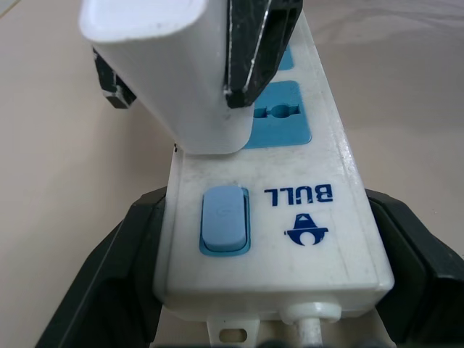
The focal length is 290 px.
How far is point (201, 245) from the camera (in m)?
0.074
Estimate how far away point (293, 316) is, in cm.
7.1
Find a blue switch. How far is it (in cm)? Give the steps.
Position in the image: (225, 237)
Edges: (224, 185), (224, 255)
Apparent size = 255 − 185 = 70 px
Actual size ≈ 1.9 cm
Depth = focal length × actual size ÷ apparent size = 290 × 1.9 ÷ 70 = 7.9 cm
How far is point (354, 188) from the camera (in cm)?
7.9
